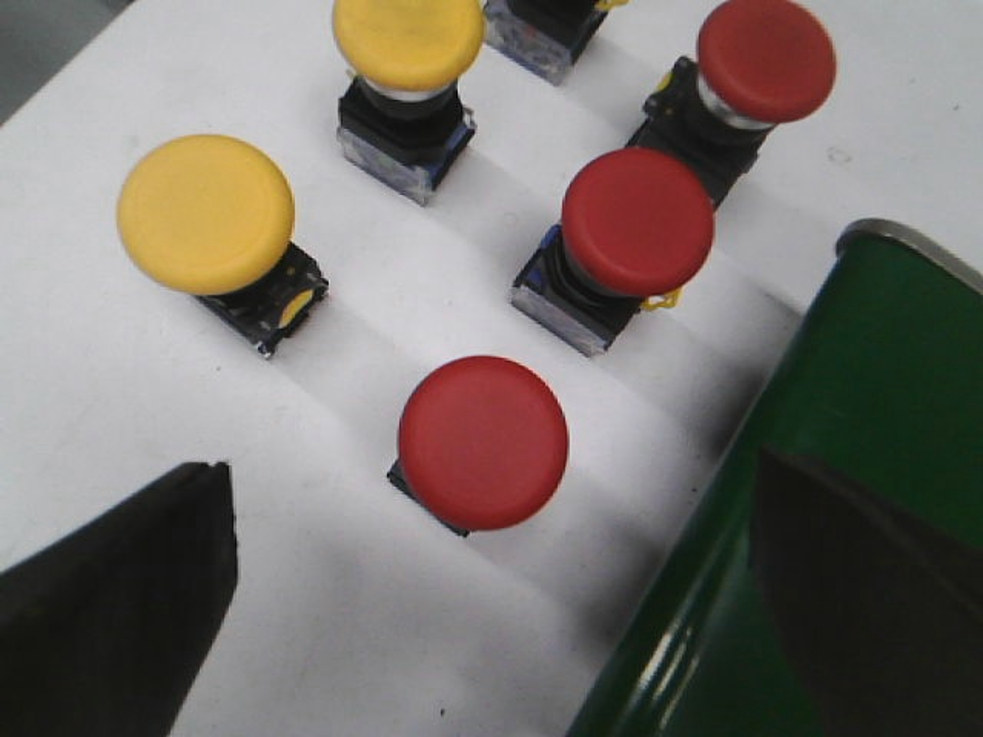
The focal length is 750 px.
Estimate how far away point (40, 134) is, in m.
0.25
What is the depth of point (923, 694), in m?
0.07
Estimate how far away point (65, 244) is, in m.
0.24
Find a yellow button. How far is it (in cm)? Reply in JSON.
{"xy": [206, 203], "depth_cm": 17.0}
